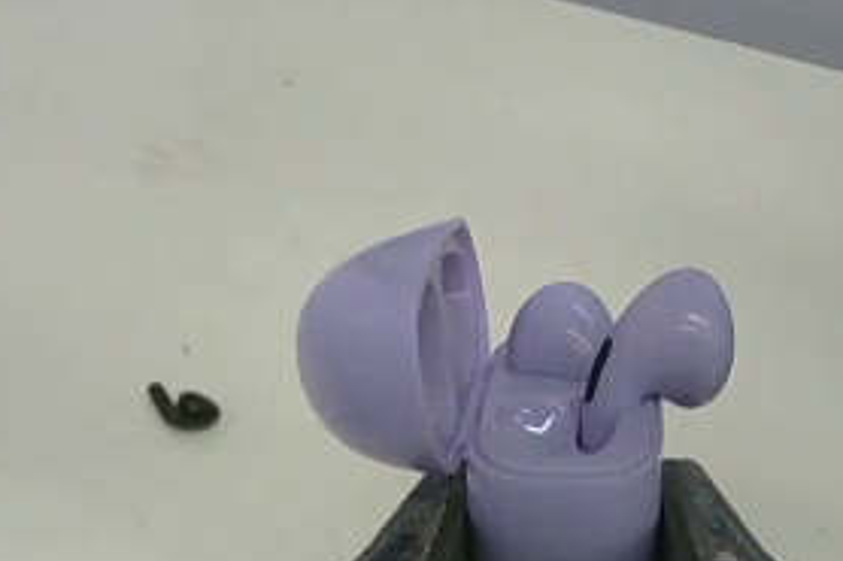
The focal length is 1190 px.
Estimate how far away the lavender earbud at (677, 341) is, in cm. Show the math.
Physical size ≈ 1.7 cm
Edge pixels: (590, 380), (732, 317)
Size in pixels = √((732 − 590)² + (380 − 317)²) = 155 px
Depth = focal length × physical size / size in pixels = 1190 × 1.7 / 155 = 13.1 cm
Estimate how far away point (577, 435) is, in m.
0.123
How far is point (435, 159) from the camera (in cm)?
59.5
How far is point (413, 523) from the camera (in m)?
0.120
